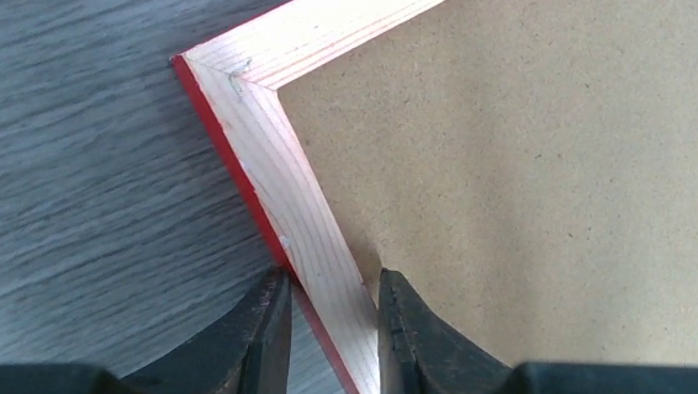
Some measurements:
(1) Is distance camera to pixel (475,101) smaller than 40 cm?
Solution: yep
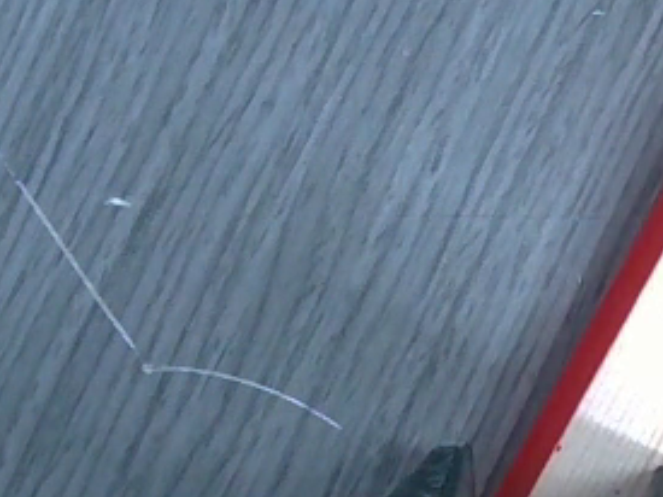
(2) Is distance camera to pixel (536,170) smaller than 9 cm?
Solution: nope
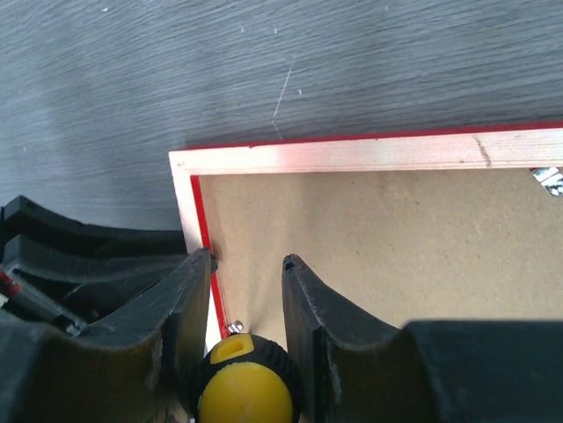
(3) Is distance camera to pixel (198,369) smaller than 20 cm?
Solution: yep
